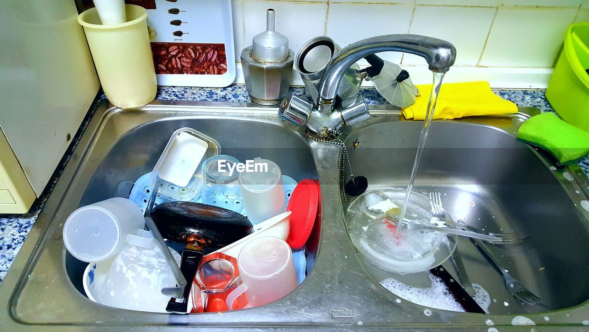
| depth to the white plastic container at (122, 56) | 628 mm. |
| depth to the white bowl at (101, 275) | 534 mm. |
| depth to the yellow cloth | 716 mm. |
